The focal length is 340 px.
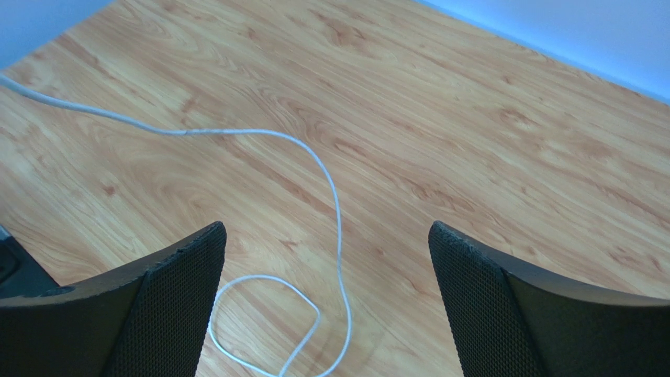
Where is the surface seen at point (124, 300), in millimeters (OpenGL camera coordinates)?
(-47, -26, -76)

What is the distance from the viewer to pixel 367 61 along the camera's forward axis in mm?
559

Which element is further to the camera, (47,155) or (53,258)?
(47,155)

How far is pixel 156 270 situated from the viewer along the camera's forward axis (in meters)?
0.09

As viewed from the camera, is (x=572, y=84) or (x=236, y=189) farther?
(x=572, y=84)

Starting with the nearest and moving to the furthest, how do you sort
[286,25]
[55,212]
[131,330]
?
[131,330], [55,212], [286,25]

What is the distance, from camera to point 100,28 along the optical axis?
616 millimetres

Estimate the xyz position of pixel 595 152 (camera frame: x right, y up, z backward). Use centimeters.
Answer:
(37.0, 4.8, -46.7)

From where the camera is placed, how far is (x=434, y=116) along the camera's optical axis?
50.3 centimetres

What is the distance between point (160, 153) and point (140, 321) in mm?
458

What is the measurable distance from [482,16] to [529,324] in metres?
0.66

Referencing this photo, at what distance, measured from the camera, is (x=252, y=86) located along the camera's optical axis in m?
0.54

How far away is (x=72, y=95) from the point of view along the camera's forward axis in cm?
54.1

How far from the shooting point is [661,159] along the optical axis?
1.505 ft

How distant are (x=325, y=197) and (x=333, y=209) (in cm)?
2.1

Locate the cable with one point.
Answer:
[259, 131]

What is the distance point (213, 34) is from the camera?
60.0 centimetres

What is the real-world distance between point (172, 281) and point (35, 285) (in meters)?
0.44
